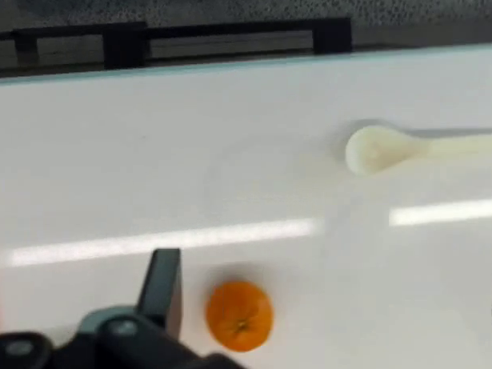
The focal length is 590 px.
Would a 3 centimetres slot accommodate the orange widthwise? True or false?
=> false
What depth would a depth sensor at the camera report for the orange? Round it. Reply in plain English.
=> It's 44 centimetres away.
